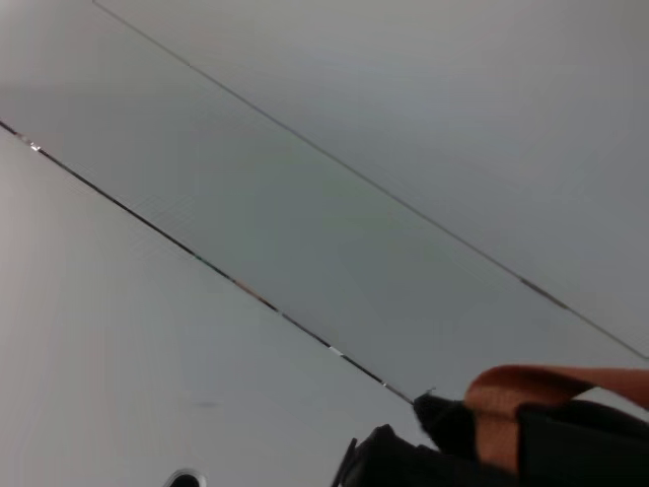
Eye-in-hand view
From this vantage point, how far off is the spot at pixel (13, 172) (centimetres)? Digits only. 95.0
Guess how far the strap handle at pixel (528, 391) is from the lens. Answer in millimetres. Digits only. 209
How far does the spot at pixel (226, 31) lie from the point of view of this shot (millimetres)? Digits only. 527
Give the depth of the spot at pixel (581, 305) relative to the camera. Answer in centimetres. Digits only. 53.4
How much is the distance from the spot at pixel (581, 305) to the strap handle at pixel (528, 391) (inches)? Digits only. 14.1
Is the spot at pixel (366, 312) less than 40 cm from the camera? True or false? false
